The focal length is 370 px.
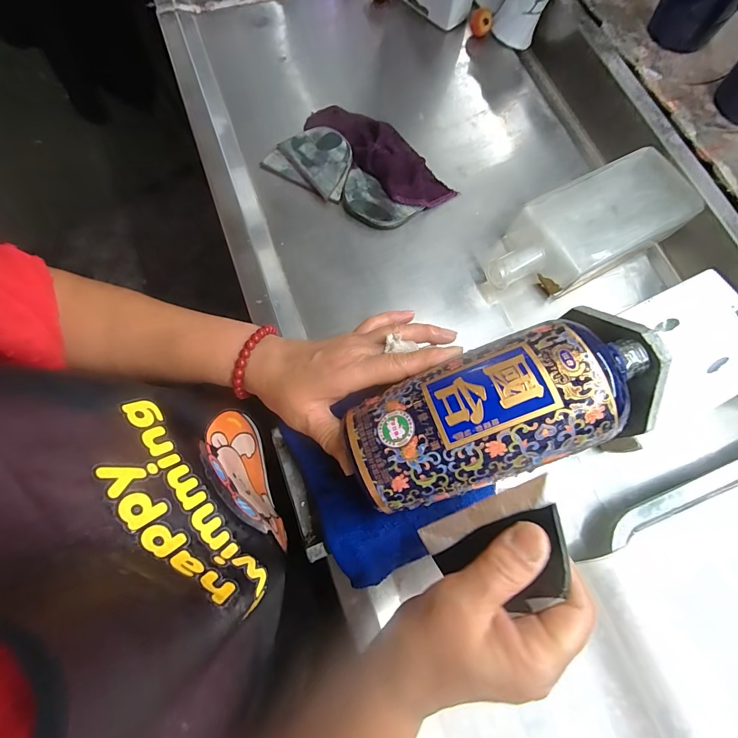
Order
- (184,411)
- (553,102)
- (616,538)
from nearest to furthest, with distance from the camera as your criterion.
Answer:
(184,411) < (616,538) < (553,102)

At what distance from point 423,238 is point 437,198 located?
52 mm

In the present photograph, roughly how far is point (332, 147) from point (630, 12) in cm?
43.7

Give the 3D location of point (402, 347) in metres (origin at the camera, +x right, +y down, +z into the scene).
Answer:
(0.024, -0.016, 0.270)

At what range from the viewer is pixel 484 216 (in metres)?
0.413

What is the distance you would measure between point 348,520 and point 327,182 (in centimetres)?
33.5

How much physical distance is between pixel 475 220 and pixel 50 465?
1.356ft

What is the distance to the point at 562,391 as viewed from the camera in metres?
0.203

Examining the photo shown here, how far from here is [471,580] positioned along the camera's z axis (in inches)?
7.50

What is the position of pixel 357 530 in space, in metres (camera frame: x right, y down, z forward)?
(-0.008, 0.114, 0.262)

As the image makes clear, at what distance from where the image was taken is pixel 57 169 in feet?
4.128

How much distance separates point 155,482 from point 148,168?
1.336m

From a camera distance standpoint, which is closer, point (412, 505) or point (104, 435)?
point (104, 435)

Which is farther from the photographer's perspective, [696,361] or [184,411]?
[696,361]

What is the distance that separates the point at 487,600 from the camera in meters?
0.183

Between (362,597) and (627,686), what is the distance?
203mm

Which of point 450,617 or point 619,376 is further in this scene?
point 619,376

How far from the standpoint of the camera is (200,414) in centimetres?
28.4

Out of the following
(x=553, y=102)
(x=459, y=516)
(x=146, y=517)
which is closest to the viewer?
(x=146, y=517)

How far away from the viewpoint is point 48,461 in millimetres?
169

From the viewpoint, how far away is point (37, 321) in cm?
24.8

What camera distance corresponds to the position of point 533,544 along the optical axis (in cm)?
18.9

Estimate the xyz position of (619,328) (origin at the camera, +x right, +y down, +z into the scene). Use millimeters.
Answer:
(165, -27, 244)
